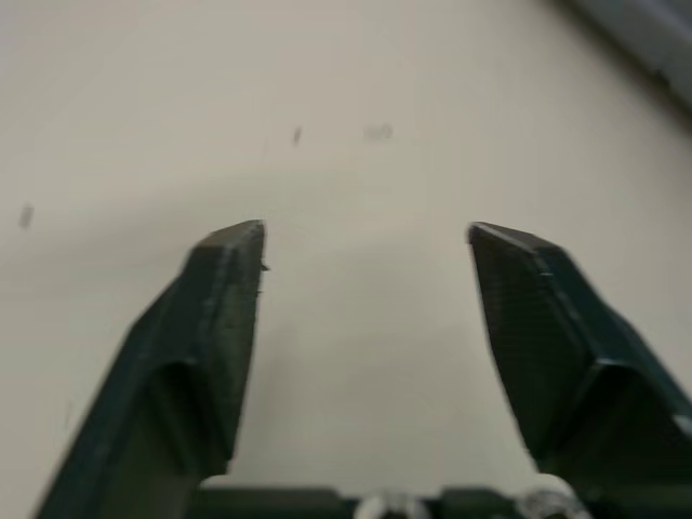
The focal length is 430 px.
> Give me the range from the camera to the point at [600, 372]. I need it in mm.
I'd say 58 mm.
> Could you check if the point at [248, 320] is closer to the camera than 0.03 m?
no
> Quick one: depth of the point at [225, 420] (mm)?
66 mm, roughly.
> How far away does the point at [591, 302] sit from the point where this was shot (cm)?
Approximately 6.3 cm.
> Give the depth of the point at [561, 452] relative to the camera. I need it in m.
Roughly 0.067 m.
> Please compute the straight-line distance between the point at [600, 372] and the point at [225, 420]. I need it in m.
Around 0.056 m, point to point.
